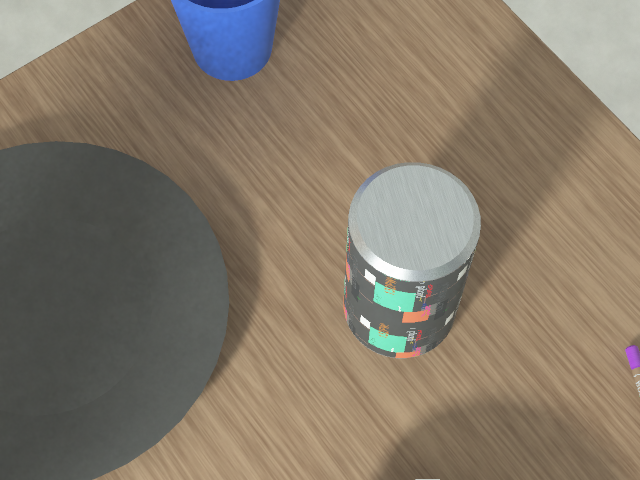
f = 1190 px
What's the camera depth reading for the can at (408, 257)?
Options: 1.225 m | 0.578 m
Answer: 0.578 m
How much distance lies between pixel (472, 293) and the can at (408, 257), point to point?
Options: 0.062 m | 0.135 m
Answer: 0.135 m
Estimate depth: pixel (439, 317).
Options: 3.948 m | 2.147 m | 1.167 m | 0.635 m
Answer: 0.635 m
